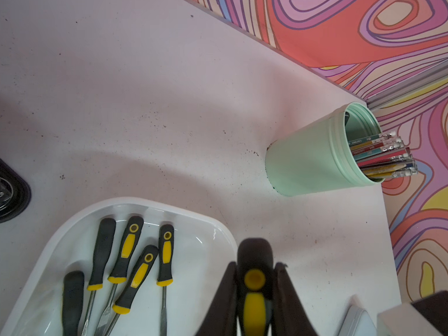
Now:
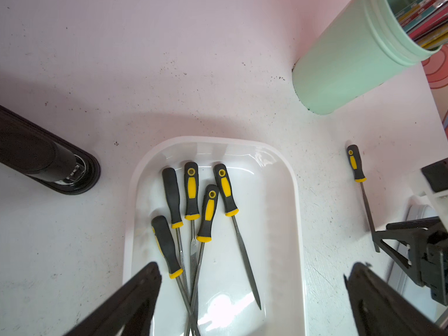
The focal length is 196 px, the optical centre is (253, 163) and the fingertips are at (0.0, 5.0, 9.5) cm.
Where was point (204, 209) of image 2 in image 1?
[133, 273]
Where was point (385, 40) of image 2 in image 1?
[340, 161]
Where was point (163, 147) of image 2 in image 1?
[107, 204]
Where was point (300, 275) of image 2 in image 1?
out of view
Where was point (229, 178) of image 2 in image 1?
[173, 242]
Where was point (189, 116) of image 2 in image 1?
[154, 167]
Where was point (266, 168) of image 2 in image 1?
[215, 241]
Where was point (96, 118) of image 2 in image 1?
[50, 145]
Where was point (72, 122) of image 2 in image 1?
[21, 143]
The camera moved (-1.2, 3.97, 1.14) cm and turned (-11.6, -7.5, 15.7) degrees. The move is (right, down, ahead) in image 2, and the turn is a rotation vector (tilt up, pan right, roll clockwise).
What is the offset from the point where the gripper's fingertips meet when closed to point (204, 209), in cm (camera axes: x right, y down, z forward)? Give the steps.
In image 1: (133, 273)
Lens distortion: small, but non-square pixels can throw off triangulation
Depth by eye ≈ 22.9 cm
Right of the camera ≈ -5.8 cm
Down from the camera ≈ 5.1 cm
From the fingertips = (right, down, depth) - fingertips = (-5.8, 5.1, 22.9) - (0.0, 5.0, 9.5) = (-5.8, 0.1, 13.4) cm
Between the fingers? no
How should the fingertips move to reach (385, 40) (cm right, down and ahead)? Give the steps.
In image 1: (340, 161)
Lens distortion: small, but non-square pixels can throw off triangulation
Depth by eye ≈ 20.2 cm
Right of the camera ≈ 13.6 cm
Down from the camera ≈ -11.8 cm
From the fingertips = (right, down, depth) - fingertips = (13.6, -11.8, 20.2) - (0.0, 5.0, 9.5) = (13.6, -16.8, 10.7) cm
Between the fingers? no
